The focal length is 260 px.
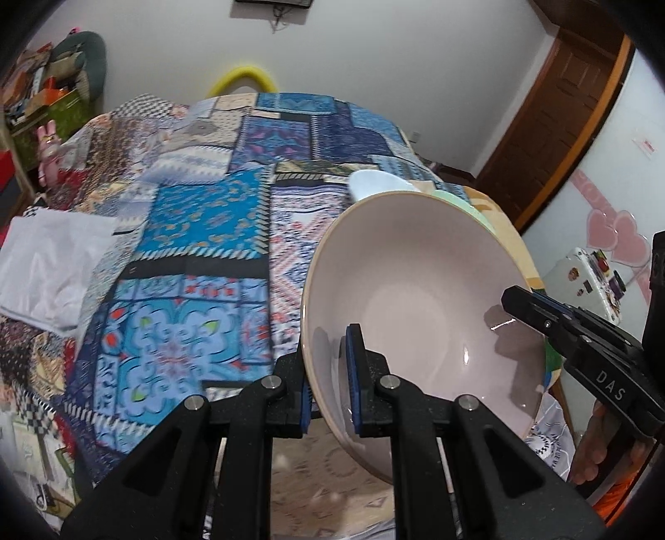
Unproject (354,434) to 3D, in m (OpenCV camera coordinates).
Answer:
(0.007, 0.058, 0.076)

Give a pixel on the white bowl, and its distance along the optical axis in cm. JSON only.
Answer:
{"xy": [374, 182], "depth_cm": 38.4}

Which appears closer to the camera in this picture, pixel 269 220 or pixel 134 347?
pixel 134 347

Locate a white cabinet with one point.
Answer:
(589, 273)

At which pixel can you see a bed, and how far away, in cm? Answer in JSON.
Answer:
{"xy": [187, 207], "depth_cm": 30.7}

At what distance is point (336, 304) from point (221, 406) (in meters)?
0.067

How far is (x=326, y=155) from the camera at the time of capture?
59.0 cm

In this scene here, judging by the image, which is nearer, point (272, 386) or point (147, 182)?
point (272, 386)

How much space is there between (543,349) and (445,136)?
2.135 m

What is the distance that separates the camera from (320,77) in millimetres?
1193

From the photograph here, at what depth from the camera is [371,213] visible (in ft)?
0.408

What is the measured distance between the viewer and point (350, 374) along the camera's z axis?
8.5 centimetres

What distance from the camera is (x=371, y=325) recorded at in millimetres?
137

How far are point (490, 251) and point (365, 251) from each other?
0.283 ft

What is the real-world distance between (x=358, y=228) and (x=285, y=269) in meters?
0.181

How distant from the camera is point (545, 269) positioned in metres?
1.022

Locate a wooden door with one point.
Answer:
[560, 124]

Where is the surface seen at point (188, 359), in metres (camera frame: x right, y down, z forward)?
(-0.133, 0.083, 0.196)

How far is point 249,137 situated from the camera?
1.861ft

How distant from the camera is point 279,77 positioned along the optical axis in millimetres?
1132

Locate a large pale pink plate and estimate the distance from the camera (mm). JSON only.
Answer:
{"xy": [415, 290], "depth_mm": 153}

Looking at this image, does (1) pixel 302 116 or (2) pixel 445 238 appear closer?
(2) pixel 445 238
